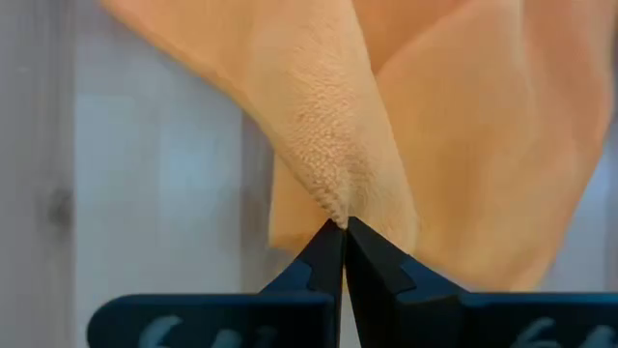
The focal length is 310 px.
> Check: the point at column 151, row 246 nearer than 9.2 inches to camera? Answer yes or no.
yes
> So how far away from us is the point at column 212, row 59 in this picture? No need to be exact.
approx. 6 inches
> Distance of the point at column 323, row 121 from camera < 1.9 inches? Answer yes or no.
no
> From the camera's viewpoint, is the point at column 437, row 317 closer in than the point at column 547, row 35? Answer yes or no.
yes
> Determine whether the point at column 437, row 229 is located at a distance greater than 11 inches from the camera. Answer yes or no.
no
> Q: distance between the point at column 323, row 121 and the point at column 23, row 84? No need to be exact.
approx. 6 inches
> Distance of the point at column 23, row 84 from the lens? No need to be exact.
approx. 6 inches
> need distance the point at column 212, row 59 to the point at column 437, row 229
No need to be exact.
approx. 6 inches
